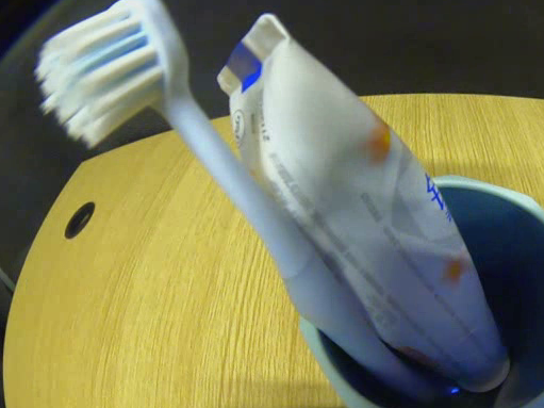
How far into the scene is pixel (x=305, y=162), counting from the camera? Measure in m. Around 0.069 metres.
farther from camera: pixel (x=262, y=398) than pixel (x=390, y=107)? Write 1 for yes and 0 for no. 0
how far between pixel (x=334, y=243) and pixel (x=305, y=162)
Measure in m. Around 0.021 metres.
What's the distance from my viewpoint to pixel (x=334, y=243)? Measure in m. Around 0.073 metres.
Give me the depth of pixel (x=449, y=55). Measure in m. Around 0.277 metres.
Please tell me whether pixel (x=363, y=276) or pixel (x=358, y=35) is farther from the camera. Pixel (x=358, y=35).
